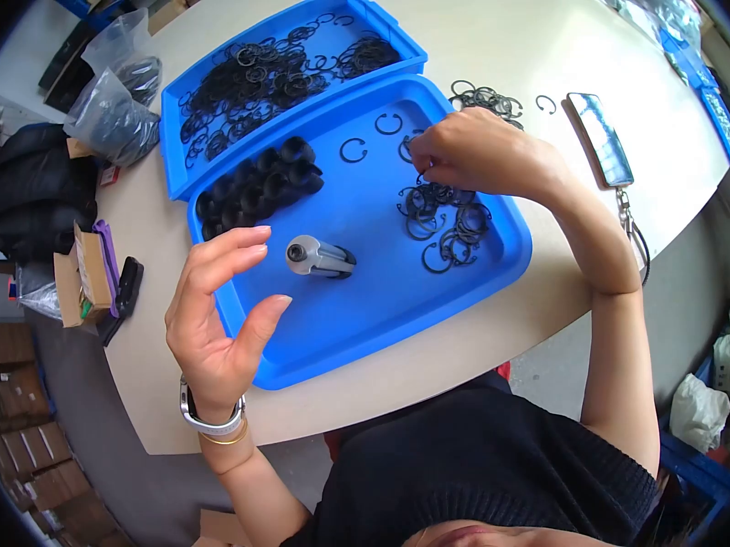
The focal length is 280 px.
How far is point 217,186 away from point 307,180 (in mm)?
129

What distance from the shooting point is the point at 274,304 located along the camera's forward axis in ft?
0.538

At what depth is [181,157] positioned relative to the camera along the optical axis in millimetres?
371

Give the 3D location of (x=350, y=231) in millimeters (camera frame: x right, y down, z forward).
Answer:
(-18, -51, 336)

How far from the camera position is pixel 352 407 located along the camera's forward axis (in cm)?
33.2

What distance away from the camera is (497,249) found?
309 mm

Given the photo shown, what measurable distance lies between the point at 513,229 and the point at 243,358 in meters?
0.291

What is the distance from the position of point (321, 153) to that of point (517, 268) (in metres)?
0.281

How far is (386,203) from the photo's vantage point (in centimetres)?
32.7

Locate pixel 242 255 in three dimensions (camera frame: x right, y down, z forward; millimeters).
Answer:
(-67, -10, 144)

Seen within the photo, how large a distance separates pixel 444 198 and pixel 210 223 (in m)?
0.300

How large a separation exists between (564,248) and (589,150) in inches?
6.58

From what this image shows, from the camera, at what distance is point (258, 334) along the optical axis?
0.163m

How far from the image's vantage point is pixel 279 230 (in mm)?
345

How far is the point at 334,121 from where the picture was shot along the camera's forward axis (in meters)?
0.344

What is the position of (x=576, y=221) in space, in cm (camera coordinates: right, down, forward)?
(17.6, -4.2, 18.2)

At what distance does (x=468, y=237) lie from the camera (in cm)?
31.3

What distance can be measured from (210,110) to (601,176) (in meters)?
0.637
